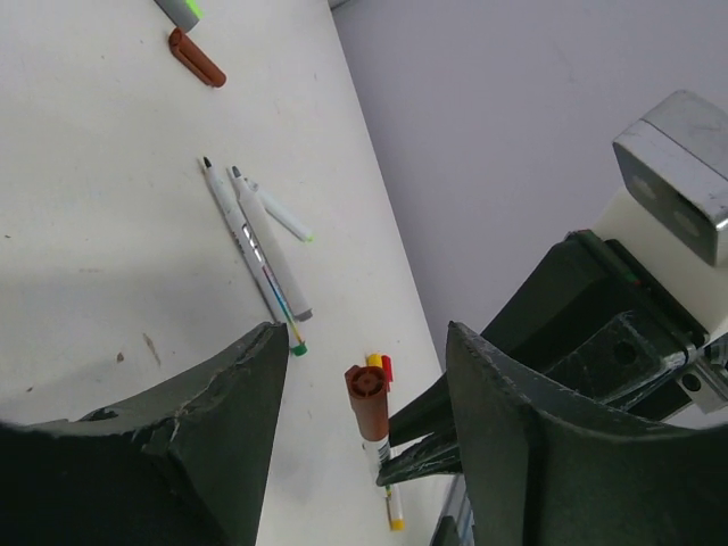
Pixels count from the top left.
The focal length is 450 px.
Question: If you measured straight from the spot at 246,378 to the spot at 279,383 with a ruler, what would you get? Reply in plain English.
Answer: I get 1.5 inches.

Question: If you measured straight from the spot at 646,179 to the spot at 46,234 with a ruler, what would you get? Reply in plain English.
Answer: I get 8.1 inches.

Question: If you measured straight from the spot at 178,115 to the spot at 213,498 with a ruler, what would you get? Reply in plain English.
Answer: I get 9.3 inches.

